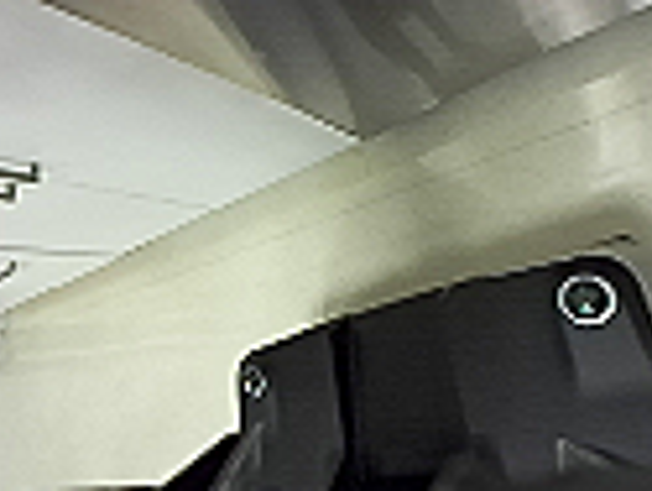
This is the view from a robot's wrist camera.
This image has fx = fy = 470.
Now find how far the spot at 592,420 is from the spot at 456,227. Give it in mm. 460
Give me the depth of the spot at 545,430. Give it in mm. 513
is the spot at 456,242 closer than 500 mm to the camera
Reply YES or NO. NO
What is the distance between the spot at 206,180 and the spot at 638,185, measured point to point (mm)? 798
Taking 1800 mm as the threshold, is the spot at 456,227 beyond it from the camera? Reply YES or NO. NO
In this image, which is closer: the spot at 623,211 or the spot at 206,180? spot at 623,211
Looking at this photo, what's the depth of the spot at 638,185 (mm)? 724
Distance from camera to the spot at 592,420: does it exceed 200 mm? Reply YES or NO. YES
